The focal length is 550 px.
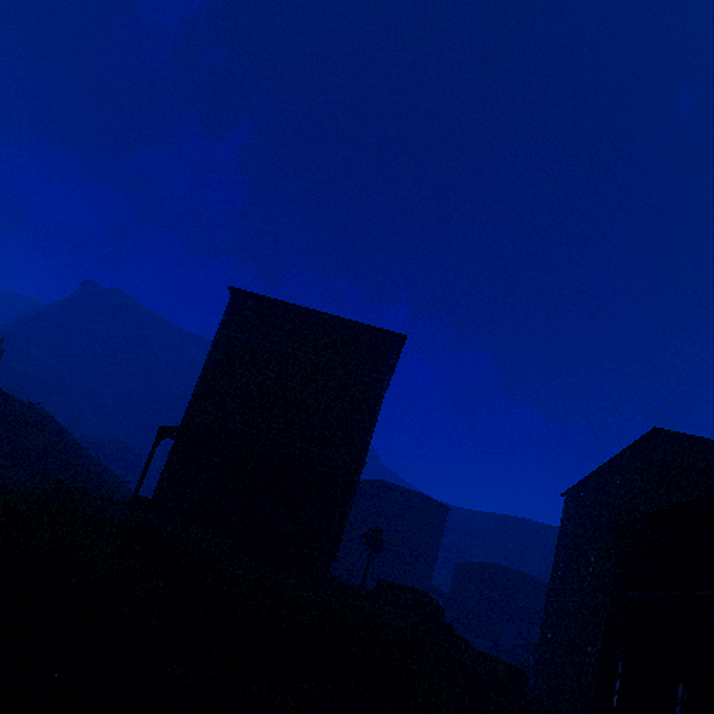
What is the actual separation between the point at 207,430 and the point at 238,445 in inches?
65.6

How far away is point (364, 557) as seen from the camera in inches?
1882

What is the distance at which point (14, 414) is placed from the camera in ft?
114

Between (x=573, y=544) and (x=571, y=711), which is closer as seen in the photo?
(x=571, y=711)

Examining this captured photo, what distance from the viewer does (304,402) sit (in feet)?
78.6

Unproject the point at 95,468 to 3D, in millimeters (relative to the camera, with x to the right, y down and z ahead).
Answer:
(-19815, 8350, 39661)

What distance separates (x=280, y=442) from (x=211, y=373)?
4.44m

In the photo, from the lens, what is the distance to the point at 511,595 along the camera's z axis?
50.5 meters

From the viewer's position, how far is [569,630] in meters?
25.1

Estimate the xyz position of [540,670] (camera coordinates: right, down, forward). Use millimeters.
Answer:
(9472, 16259, 28458)

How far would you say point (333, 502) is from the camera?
73.8 feet

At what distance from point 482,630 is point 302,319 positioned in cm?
3817

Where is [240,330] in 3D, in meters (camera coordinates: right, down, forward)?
(-5.37, -1.22, 24.98)

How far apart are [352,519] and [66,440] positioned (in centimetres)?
2537

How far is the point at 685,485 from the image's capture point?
20.0 metres

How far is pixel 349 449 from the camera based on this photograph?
23.3 m

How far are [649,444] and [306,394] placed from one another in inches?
532

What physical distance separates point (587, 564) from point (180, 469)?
18.5 metres

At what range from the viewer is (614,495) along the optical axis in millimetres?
24027
